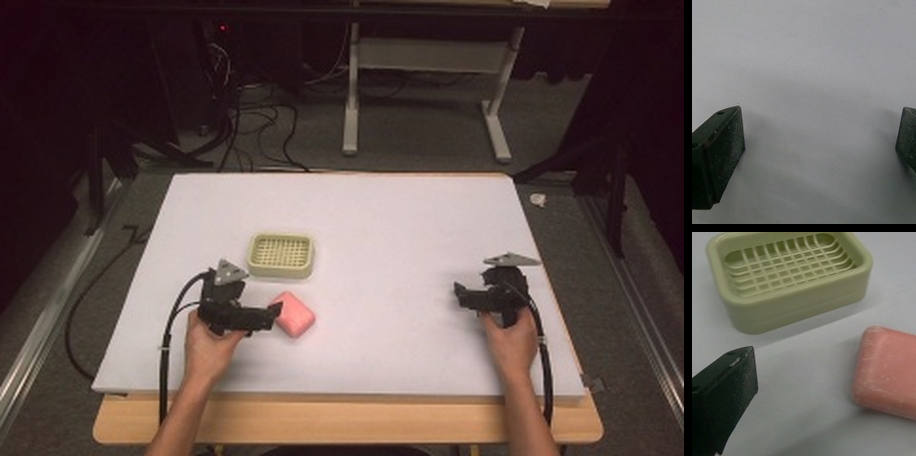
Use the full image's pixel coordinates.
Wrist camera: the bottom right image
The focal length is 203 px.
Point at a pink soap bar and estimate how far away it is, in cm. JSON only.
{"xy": [904, 376], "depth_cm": 12.1}
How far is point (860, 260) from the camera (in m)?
0.170
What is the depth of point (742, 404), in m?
0.077
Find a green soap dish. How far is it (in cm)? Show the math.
Location: (788, 276)
Opposite edges: (718, 290), (862, 245)
Span in pixels = √((862 - 718)² + (290 - 245)²) = 151 px
Physical span ≈ 12.1 cm
Distance from the camera = focal length · physical span / span in pixels = 203 · 12.1 / 151 = 16.3 cm
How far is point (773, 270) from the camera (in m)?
0.177
